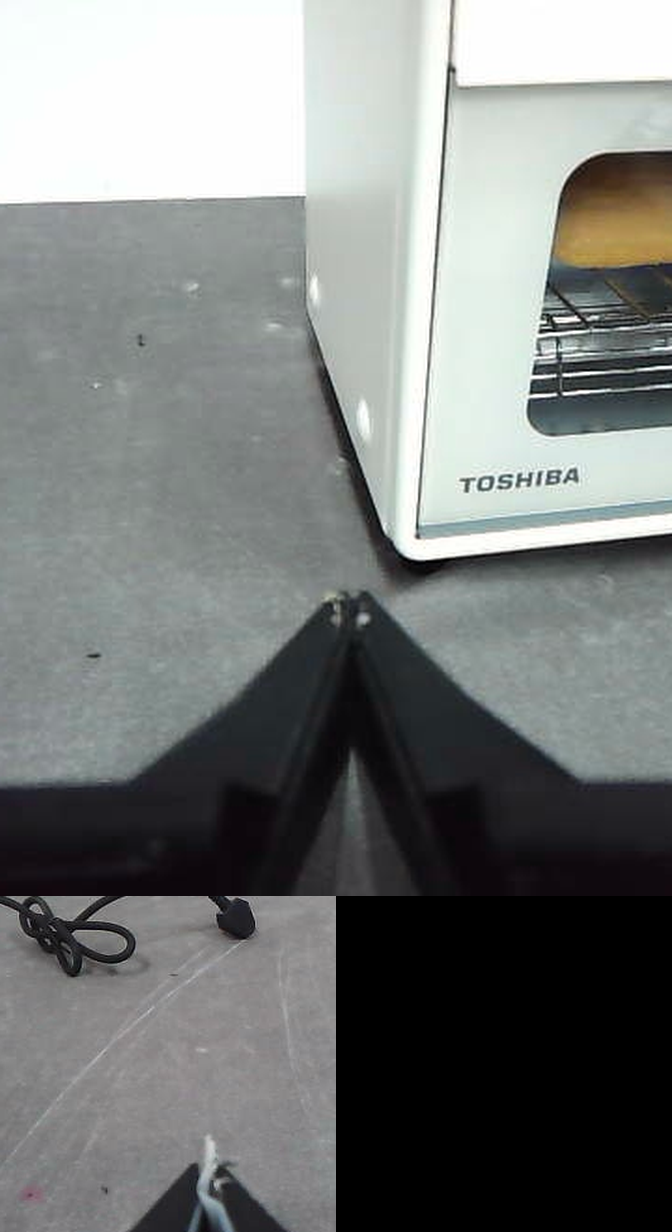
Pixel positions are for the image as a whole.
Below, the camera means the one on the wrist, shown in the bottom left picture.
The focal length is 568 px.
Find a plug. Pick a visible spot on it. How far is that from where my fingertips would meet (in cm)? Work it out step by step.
Where the fingertips would meet: pixel (207, 1177), depth ≈ 13.4 cm
Plug: pixel (237, 921), depth ≈ 55.0 cm
Forward = object depth - fingertip depth = 55.0 - 13.4 = 41.6 cm
Right of the fingertips ≈ 2.8 cm
Down from the fingertips ≈ -16.7 cm
Distance = √(forward² + right² + down²) = √(41.6² + 2.8² + (-16.7)²) = 44.9 cm
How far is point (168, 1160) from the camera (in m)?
0.301
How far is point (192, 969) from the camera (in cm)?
50.0
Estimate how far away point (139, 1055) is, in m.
0.385
